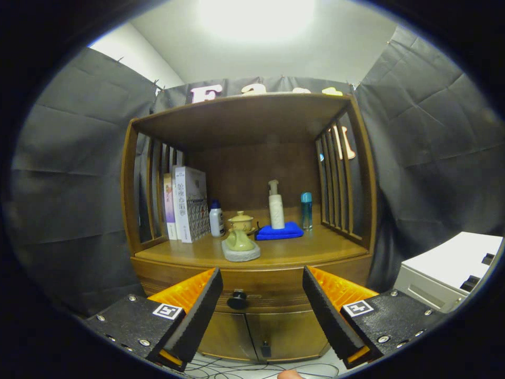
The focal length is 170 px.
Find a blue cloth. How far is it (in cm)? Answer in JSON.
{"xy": [290, 232], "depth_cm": 47.4}
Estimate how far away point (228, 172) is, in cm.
65.3
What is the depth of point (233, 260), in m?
0.319
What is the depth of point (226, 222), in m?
0.640
